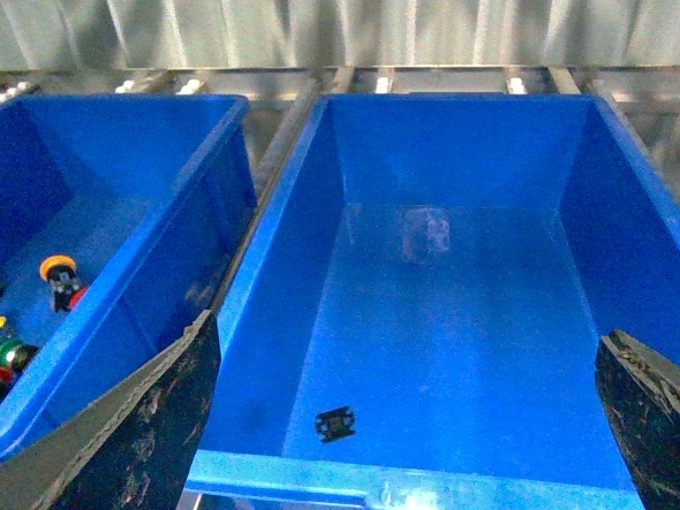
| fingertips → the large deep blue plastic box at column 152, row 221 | 0.381 meters |
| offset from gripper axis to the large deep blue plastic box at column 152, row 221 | left 0.207 meters and down 0.126 meters |
